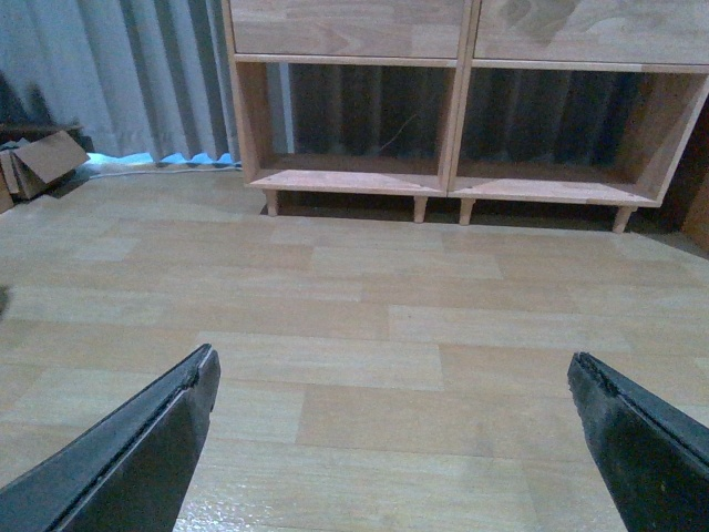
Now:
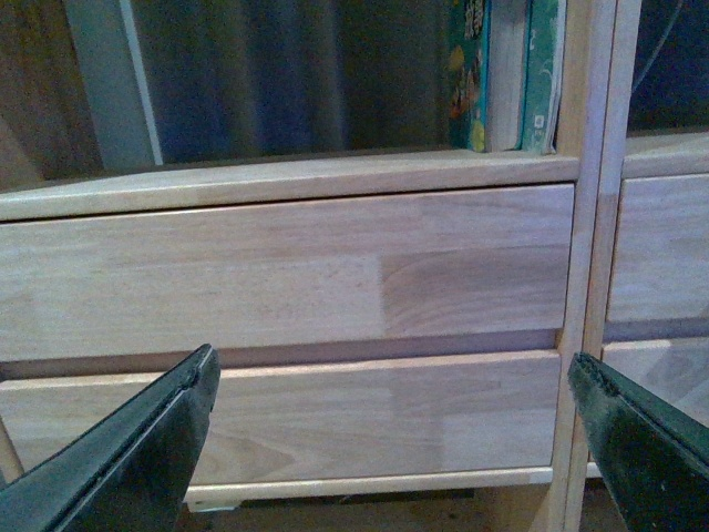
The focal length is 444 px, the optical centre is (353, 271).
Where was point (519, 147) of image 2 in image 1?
out of view
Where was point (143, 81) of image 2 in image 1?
out of view
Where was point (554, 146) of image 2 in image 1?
out of view
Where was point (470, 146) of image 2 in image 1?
out of view
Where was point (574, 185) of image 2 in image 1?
out of view
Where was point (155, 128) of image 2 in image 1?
out of view
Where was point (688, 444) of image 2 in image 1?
on the gripper
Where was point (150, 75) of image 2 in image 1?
out of view
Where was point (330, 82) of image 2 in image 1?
out of view
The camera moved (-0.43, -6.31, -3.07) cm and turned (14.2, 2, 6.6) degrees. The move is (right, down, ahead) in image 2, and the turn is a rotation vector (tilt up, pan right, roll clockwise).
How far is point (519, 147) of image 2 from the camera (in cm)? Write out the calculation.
Match in image 1: out of view, so can't triangulate
Depth by eye ~ 45.2 cm
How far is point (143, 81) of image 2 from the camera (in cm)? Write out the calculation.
Match in image 1: out of view, so can't triangulate
Depth by eye ~ 69.9 cm
